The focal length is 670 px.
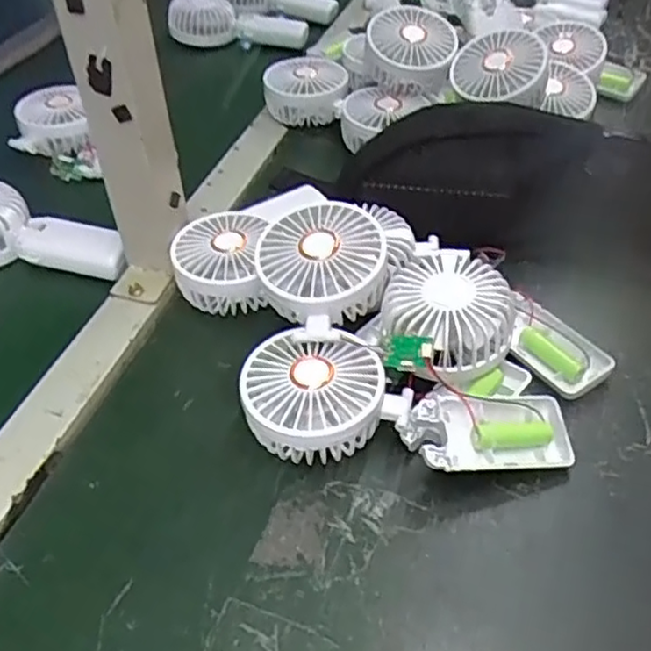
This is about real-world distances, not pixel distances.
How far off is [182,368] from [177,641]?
7.70 inches

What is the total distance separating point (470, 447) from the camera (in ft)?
1.29

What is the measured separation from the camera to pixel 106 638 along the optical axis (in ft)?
1.13

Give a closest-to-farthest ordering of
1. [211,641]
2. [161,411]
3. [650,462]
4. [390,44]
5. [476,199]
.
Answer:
[211,641], [650,462], [161,411], [476,199], [390,44]

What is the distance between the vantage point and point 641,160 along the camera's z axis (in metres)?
0.52

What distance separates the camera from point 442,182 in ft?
1.72

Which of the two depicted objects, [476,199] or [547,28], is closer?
[476,199]

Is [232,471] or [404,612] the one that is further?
[232,471]

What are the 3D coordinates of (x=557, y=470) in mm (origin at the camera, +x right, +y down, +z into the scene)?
(138, 86, 398)

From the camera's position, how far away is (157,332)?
51.3 cm

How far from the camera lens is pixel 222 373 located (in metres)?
0.47

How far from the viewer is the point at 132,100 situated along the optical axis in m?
0.43

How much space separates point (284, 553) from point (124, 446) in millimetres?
132

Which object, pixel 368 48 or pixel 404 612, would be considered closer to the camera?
pixel 404 612

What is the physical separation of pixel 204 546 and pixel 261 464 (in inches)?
2.36

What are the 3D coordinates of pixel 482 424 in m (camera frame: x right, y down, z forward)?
(0.093, 0.058, 0.397)

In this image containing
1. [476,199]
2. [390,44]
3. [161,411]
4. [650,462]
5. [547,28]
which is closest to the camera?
[650,462]

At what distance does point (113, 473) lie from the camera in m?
0.42

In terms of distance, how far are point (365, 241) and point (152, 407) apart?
0.603ft

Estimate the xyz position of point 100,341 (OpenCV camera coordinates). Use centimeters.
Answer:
(-16.2, 1.2, 48.5)

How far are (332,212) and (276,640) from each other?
27.0 cm

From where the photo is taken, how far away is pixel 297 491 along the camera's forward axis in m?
0.40

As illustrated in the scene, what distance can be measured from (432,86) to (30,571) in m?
0.53
